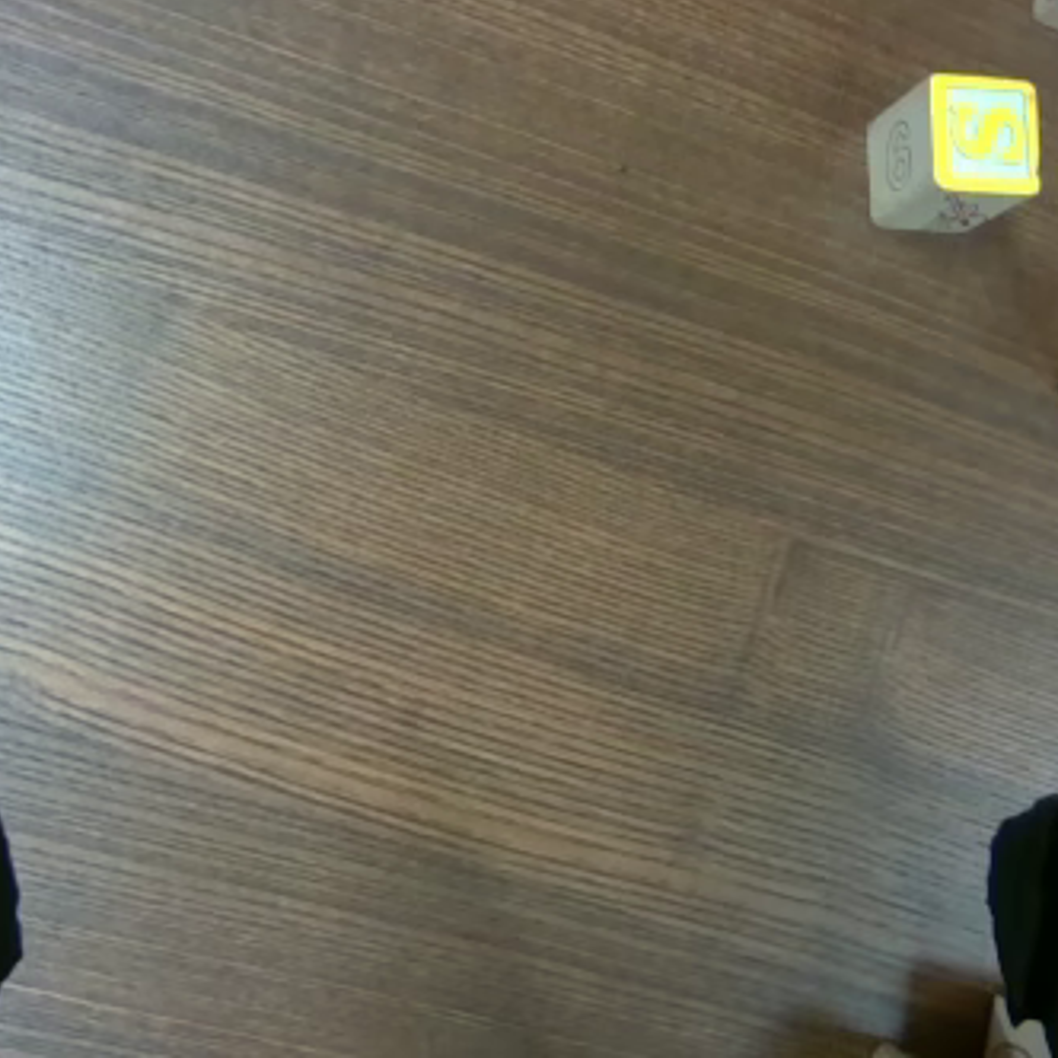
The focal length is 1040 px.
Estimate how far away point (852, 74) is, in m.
0.28
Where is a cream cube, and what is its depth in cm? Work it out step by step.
Position in the image: (954, 148)
Endpoints: (868, 152), (1037, 152)
Size in pixels = 1037 - 868 = 169 px
Actual size ≈ 4.1 cm
Depth = focal length * actual size / size in pixels = 1040 * 4.1 / 169 = 25.2 cm
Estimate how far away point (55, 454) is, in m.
0.24
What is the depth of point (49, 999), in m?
0.23
